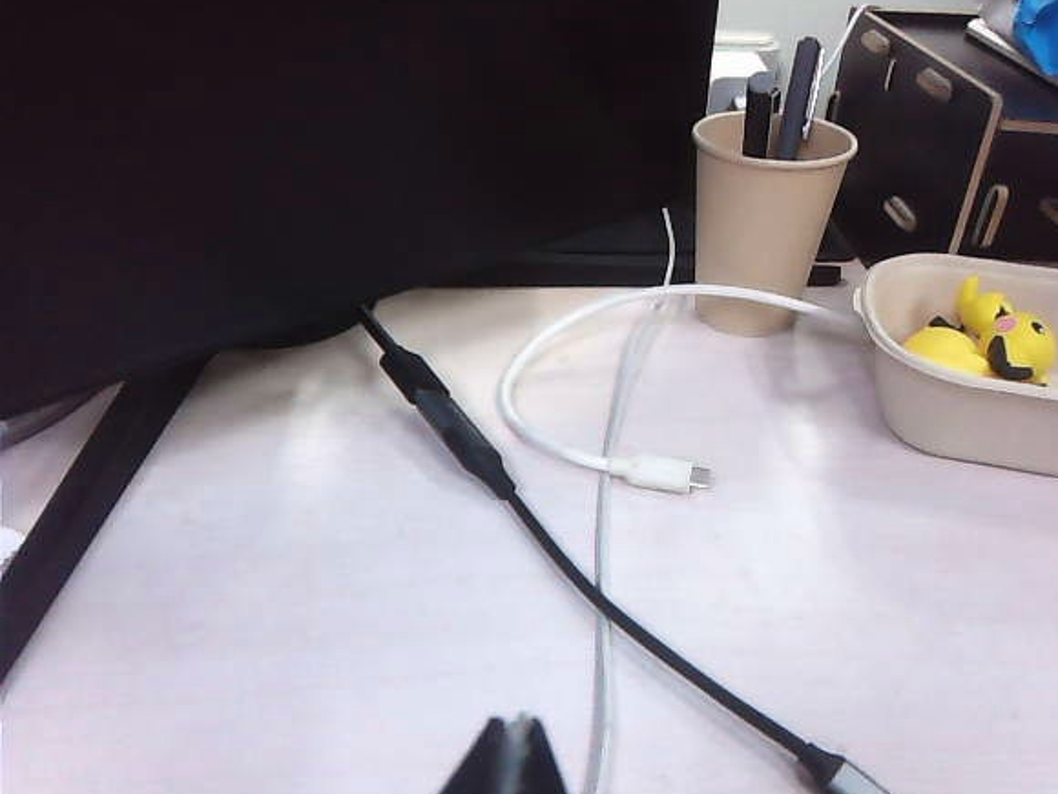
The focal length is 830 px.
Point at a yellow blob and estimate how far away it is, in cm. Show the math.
Pixel: (947, 351)
Endpoints: (909, 336), (984, 359)
Size in the image = √((984 - 909)² + (359 - 336)²) = 78 px
True size ≈ 3.1 cm
Depth = focal length · true size / size in the image = 830 · 3.1 / 78 = 33.0 cm
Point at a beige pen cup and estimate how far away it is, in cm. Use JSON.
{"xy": [768, 194], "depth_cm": 36.2}
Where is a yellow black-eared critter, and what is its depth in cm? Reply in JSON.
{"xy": [1009, 336], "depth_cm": 33.3}
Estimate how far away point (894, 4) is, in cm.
52.3
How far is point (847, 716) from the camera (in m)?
0.240
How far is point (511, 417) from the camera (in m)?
0.342
